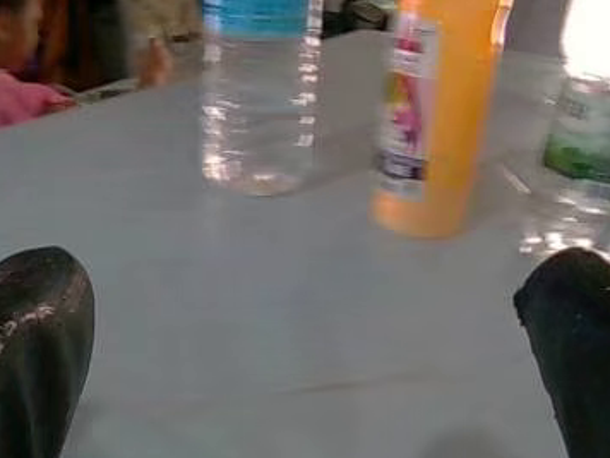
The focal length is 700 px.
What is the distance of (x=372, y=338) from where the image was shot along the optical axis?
0.293 m

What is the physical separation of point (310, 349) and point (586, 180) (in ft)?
0.492

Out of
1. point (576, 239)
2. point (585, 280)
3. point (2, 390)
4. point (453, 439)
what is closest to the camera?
point (2, 390)

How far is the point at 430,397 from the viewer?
0.858ft

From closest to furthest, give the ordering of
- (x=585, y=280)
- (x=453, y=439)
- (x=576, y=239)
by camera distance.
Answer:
(x=585, y=280)
(x=453, y=439)
(x=576, y=239)

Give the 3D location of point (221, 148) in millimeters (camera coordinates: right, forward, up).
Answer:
(-50, 410, 47)

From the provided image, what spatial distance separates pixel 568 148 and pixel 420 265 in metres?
0.086

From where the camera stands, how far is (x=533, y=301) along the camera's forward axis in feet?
0.344

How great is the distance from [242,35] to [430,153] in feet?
0.390

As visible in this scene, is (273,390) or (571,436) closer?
(571,436)

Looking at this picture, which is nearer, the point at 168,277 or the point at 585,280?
the point at 585,280

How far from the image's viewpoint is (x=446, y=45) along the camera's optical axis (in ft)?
1.085

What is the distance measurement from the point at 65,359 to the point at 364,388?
0.190 meters

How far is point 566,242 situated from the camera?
0.344 m

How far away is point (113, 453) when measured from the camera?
22.5cm

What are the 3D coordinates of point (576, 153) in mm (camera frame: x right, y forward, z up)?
(123, 328, 34)

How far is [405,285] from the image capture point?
330mm

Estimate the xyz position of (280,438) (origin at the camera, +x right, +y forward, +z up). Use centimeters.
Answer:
(-0.9, 23.7, -7.2)

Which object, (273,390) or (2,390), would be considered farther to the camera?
(273,390)

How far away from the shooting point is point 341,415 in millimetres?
249

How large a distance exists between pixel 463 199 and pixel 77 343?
307 millimetres

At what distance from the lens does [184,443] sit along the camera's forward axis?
0.231m

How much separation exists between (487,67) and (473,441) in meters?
0.184
